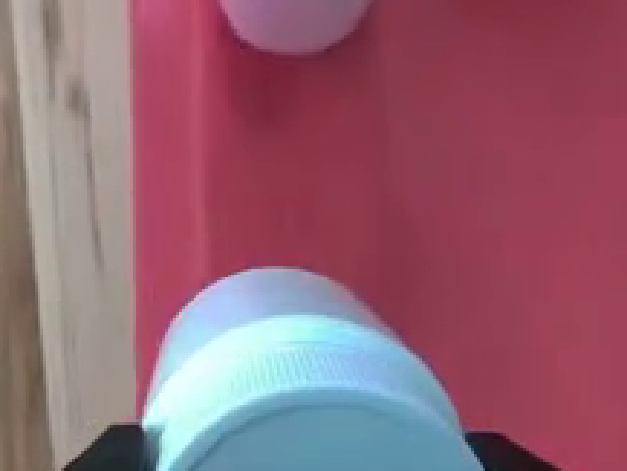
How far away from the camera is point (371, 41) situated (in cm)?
25.8

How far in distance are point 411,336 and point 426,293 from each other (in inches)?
0.47

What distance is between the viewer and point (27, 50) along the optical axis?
253 millimetres

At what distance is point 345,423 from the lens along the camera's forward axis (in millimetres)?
83

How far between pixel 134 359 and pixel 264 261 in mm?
43

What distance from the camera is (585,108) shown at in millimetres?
258

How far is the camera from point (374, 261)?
0.814 ft

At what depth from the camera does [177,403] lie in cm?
9.4

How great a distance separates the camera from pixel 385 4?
0.852ft

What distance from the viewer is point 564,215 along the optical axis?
0.829 feet

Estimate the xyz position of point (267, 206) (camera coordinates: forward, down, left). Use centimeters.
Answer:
(24.9, -0.7, 1.3)

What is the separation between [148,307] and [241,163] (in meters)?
0.045

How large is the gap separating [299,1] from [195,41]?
45mm

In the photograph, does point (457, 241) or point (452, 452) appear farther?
point (457, 241)

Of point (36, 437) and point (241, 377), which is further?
point (36, 437)

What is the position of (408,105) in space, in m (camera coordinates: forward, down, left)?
(0.255, -0.034, -0.025)

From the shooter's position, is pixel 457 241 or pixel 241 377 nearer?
pixel 241 377

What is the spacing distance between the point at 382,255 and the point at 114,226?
71 mm

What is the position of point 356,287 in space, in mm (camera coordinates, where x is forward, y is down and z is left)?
(247, 14, -11)

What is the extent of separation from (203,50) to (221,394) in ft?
0.594

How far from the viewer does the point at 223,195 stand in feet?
0.818
